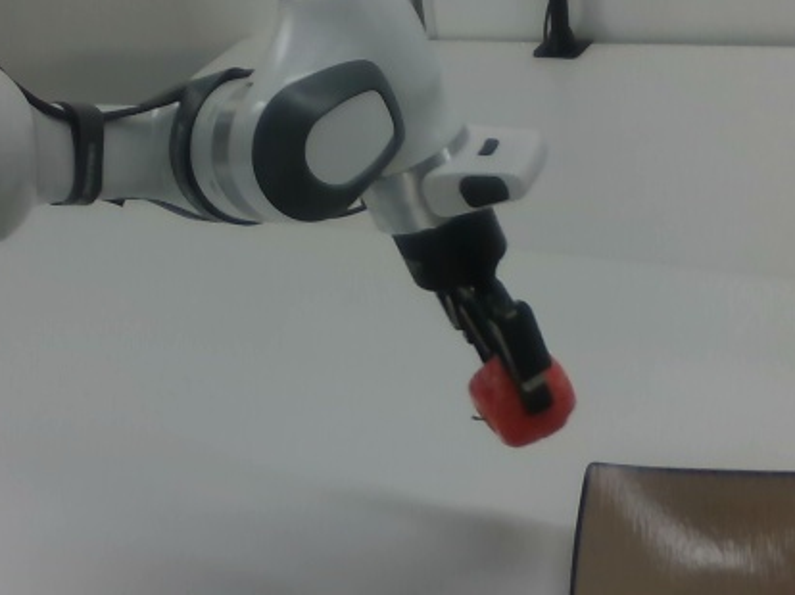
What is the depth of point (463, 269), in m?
0.817
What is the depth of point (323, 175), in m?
0.709
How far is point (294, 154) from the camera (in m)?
0.699
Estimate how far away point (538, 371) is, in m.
0.831
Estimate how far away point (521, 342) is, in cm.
81.5
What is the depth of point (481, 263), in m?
0.818
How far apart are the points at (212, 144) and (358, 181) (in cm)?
9.5
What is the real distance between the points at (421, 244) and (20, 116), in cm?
31.4
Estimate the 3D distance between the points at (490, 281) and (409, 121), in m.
0.135
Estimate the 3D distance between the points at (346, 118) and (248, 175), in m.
0.069
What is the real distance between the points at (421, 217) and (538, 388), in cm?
16.5
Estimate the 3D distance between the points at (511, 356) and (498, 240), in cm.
8.2
